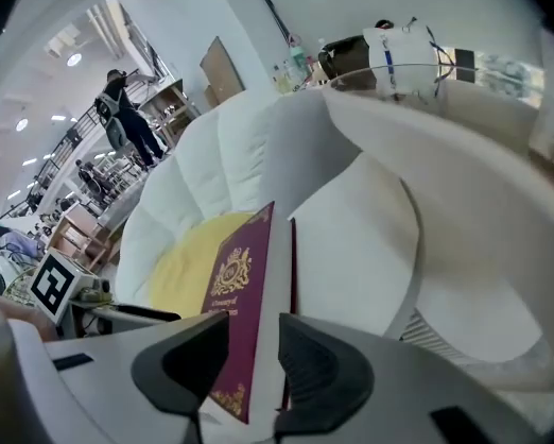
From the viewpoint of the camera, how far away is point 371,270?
13.8 centimetres

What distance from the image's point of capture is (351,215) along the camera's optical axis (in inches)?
7.03

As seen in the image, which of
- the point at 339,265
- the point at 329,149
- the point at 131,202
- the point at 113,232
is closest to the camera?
the point at 339,265

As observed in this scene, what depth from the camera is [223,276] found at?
0.644ft

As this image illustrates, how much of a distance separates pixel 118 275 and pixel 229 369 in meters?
0.627

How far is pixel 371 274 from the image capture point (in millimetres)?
136

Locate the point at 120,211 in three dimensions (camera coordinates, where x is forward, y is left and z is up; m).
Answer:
(1.646, 2.169, 0.191)

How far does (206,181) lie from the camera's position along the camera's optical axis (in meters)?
0.529

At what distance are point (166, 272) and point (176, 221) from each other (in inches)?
8.57

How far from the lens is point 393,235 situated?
0.459 feet

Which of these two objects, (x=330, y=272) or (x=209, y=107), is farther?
(x=209, y=107)

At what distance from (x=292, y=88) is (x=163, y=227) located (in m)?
1.009

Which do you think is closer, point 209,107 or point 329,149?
point 329,149

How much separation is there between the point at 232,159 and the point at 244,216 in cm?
17.6

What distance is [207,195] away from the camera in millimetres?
545

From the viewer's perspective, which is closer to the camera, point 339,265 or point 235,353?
point 235,353

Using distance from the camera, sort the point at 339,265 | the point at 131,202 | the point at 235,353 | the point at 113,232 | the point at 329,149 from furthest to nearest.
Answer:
the point at 131,202 → the point at 113,232 → the point at 329,149 → the point at 339,265 → the point at 235,353

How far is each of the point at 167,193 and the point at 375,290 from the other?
693 millimetres

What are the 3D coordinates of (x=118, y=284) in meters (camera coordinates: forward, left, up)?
(0.397, 0.578, -0.221)

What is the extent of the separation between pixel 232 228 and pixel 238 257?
253mm

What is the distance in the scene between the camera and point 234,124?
1.423ft

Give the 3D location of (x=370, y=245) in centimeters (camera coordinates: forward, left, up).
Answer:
(14.9, -9.3, -2.2)

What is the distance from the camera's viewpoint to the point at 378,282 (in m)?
0.130
